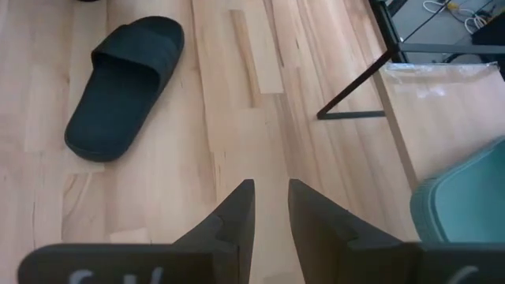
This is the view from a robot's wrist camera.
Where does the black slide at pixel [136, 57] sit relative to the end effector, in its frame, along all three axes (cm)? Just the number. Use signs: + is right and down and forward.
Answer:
(-15.8, -4.4, 24.8)
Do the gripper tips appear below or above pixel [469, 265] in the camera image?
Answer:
above
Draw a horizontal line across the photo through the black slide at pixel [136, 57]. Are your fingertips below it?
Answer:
yes
